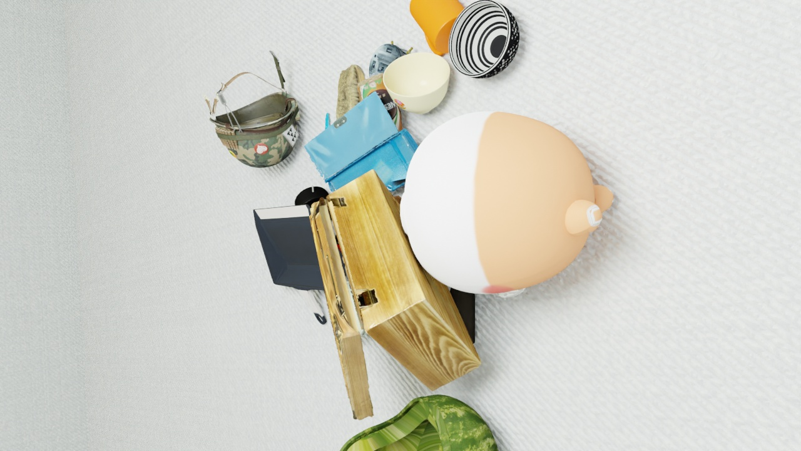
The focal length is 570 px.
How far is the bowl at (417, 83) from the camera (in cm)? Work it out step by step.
Opposite edges: (382, 80), (449, 80)
True size ~ 12.0 cm
Size in the image = 449 - 382 = 67 px
Distance = focal length * true size / size in the image = 570 * 12.0 / 67 = 102.1 cm
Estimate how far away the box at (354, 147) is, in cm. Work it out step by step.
Opposite edges: (340, 117), (393, 191)
True size ~ 17.3 cm
Size in the image = sqrt((393 - 340)**2 + (191 - 117)**2) = 91 px
Distance = focal length * true size / size in the image = 570 * 17.3 / 91 = 108.4 cm
